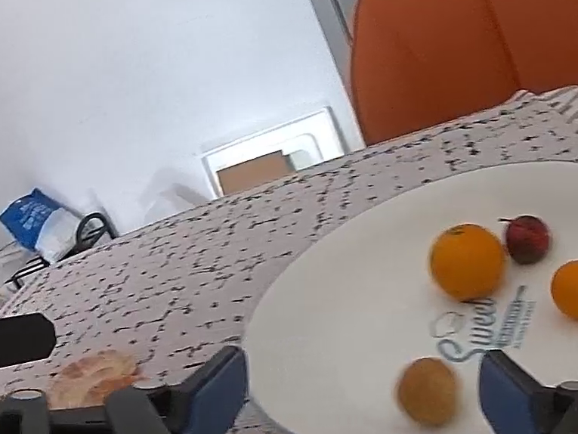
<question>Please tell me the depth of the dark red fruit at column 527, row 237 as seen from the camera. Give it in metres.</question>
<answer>0.278m</answer>
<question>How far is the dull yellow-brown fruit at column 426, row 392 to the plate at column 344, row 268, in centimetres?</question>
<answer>11.8cm</answer>
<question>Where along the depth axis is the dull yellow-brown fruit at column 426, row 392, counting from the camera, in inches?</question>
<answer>8.2in</answer>
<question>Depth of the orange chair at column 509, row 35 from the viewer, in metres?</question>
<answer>0.781m</answer>
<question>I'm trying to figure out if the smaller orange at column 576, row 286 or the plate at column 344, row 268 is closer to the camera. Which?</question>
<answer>The smaller orange</answer>
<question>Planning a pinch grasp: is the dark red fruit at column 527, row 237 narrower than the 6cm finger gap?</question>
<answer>Yep</answer>
